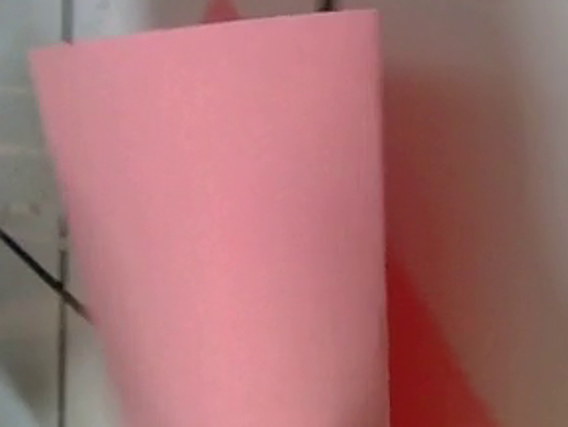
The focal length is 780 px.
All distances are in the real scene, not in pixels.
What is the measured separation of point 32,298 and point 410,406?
160mm

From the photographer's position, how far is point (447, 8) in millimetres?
103

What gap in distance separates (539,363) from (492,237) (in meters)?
0.017

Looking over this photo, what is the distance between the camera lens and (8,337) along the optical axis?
267 mm

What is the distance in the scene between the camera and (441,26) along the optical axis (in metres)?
0.104

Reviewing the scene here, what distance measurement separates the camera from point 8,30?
0.233 meters

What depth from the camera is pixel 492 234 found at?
101 mm

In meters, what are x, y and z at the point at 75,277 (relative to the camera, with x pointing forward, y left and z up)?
(0.213, 0.056, -0.017)

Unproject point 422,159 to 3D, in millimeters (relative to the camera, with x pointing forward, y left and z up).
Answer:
(110, -20, 8)

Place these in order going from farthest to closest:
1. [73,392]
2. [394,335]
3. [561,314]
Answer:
[73,392], [394,335], [561,314]

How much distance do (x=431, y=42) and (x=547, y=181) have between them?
0.026m

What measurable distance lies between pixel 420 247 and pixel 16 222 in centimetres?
17.0

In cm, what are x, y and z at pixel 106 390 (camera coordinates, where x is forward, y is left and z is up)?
(20.5, 4.7, -4.7)

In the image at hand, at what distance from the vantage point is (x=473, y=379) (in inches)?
4.19

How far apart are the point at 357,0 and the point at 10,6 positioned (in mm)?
148

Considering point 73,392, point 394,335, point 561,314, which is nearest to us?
point 561,314

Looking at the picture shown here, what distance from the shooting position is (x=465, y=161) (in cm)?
10.4

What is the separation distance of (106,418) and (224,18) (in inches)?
4.59

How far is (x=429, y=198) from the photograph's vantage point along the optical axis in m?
0.109

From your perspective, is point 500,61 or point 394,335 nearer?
point 500,61

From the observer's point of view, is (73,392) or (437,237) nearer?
(437,237)

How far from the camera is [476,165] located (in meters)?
0.102

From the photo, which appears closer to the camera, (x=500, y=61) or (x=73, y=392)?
(x=500, y=61)
